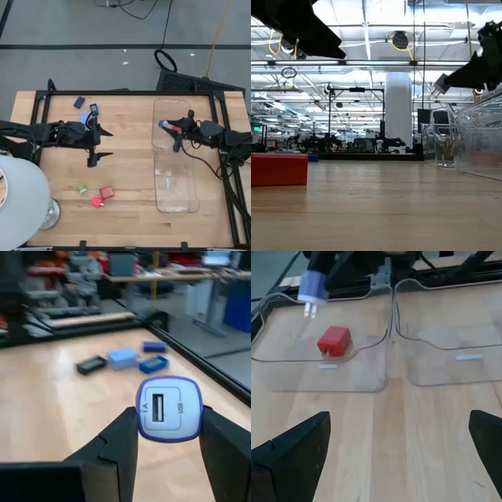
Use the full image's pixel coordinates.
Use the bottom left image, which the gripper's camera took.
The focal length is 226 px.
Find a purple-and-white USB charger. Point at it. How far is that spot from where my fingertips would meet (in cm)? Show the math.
Where the fingertips would meet: pixel (167, 415), depth ≈ 10.9 cm
Purple-and-white USB charger: pixel (169, 408), depth ≈ 9.8 cm
Forward = object depth - fingertip depth = 9.8 - 10.9 = -1.1 cm
Right of the fingertips ≈ 0.0 cm
Down from the fingertips ≈ -0.5 cm
Total distance = √(forward² + right² + down²) = √((-1.1)² + 0.0² + (-0.5)²) = 1.2 cm
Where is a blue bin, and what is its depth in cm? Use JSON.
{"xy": [249, 304], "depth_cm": 277.0}
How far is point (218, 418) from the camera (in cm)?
9.0
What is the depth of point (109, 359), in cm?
48.6
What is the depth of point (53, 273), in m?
1.847
